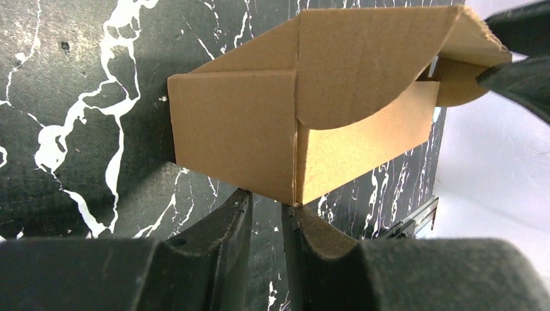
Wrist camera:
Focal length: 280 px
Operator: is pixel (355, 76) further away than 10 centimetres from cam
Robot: No
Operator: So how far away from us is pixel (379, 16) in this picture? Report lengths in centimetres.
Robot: Approximately 8 centimetres
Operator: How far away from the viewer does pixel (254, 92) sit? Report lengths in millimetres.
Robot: Approximately 109 millimetres
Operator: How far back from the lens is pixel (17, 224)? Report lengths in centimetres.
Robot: Approximately 12 centimetres
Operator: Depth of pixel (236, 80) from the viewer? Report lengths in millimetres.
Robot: Approximately 114 millimetres
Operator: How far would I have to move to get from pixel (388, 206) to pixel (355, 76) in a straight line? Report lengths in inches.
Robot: Approximately 17 inches
